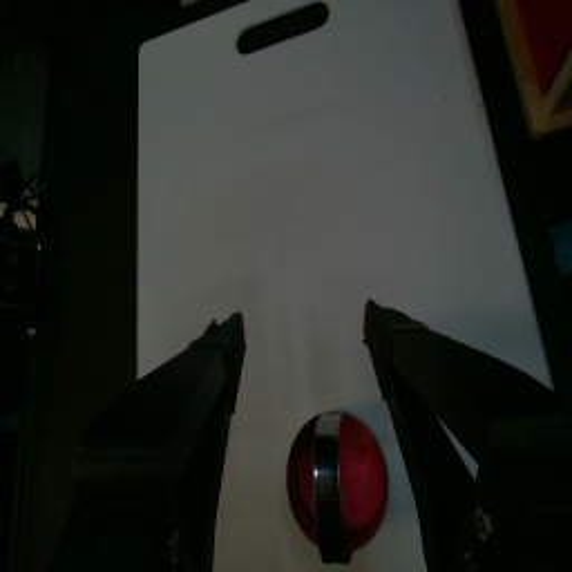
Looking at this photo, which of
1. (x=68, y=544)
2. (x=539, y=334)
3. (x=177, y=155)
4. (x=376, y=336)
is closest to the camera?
(x=68, y=544)

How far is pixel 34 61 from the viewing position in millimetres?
344

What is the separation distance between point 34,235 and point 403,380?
318mm

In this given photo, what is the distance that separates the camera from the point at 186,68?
29.4 cm

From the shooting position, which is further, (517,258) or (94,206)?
(94,206)

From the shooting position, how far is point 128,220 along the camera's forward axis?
10.93 inches

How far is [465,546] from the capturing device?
0.081 metres

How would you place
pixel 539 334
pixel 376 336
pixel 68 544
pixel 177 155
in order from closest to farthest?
pixel 68 544 < pixel 376 336 < pixel 539 334 < pixel 177 155

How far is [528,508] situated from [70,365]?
28.8 cm

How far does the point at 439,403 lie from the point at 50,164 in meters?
0.350

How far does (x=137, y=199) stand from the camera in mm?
280

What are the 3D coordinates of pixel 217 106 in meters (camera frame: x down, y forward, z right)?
(-0.108, 0.278, -0.053)

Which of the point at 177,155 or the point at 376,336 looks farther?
the point at 177,155

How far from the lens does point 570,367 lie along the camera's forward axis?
0.187 meters

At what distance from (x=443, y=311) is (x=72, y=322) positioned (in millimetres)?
268

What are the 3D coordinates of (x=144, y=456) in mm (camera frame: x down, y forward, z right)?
(26, 71, -28)

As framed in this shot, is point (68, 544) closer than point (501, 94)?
Yes

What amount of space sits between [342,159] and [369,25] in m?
0.085

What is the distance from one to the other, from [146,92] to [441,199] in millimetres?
247

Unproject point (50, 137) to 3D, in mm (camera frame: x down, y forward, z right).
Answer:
(-103, 318, -215)

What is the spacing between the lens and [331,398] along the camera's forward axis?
21.3cm

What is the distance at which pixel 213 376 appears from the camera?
10.2cm

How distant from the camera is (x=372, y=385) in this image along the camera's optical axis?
209mm
